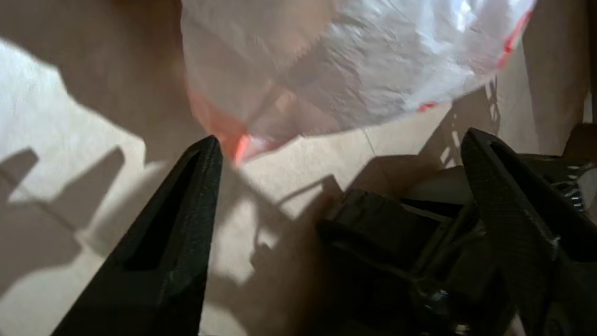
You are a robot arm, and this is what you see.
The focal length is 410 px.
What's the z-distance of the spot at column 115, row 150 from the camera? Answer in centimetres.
approx. 33.5 centimetres
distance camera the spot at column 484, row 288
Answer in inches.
approx. 12.2 inches
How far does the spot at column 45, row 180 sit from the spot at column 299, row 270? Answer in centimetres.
approx. 29.2 centimetres
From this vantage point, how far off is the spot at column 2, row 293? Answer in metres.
approx. 0.301 metres
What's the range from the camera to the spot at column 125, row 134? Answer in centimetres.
approx. 33.8 centimetres
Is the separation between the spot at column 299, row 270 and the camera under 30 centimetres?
no
